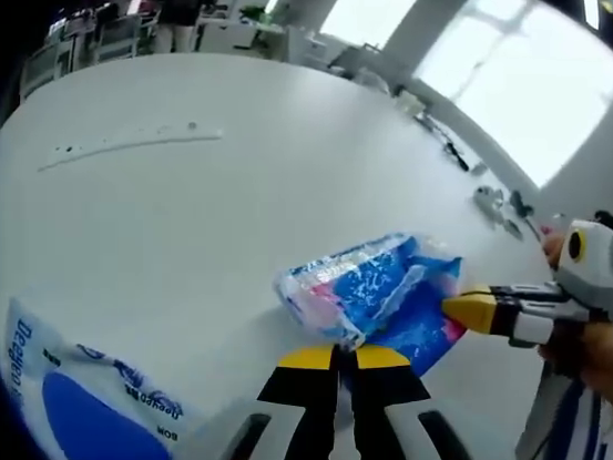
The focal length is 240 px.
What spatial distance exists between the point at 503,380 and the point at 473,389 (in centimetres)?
8.6

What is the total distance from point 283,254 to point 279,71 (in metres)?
0.662

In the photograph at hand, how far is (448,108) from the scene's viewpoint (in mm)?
1730

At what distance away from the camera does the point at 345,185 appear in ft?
1.028

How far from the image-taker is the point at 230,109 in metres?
0.350

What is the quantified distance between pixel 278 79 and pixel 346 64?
176.5 cm

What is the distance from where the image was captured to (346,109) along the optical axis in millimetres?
559

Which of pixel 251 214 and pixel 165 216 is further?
pixel 251 214

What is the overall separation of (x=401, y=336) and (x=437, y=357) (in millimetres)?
32

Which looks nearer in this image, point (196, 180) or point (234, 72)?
point (196, 180)

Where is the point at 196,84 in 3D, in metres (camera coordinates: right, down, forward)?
(-0.236, -0.300, 0.382)

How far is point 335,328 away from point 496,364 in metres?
0.280

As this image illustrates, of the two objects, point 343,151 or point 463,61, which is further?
point 463,61

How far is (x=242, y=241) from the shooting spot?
0.202 metres

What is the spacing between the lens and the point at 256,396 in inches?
4.94

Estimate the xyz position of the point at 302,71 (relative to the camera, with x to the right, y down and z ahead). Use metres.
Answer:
(-0.034, -0.568, 0.708)

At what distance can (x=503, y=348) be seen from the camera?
223 mm

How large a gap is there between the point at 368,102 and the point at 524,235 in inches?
32.19

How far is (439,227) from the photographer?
1.134 feet

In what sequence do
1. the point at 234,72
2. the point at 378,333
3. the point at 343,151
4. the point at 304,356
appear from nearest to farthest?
the point at 304,356 < the point at 378,333 < the point at 343,151 < the point at 234,72

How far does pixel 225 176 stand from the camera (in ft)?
0.804

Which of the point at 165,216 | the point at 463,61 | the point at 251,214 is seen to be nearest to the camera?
the point at 165,216

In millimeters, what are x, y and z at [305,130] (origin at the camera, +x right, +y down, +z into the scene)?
(-5, -172, 382)
